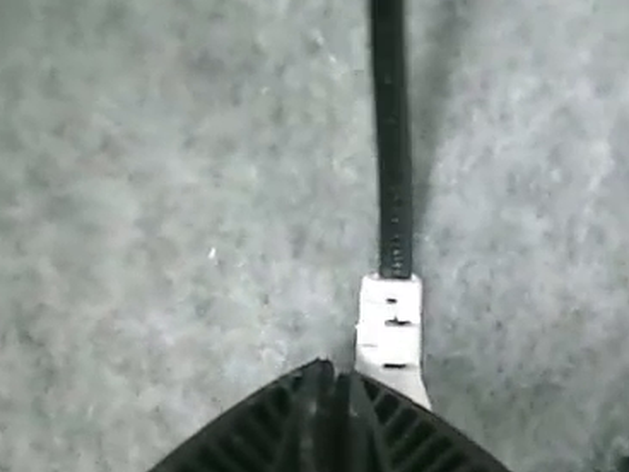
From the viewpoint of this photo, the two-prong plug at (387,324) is 12.5 cm away.
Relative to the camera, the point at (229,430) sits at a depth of 10.5 cm.
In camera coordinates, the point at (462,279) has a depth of 12.3 cm.
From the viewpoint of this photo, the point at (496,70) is 11.4 cm away.
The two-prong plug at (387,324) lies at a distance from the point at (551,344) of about 2.8 cm.
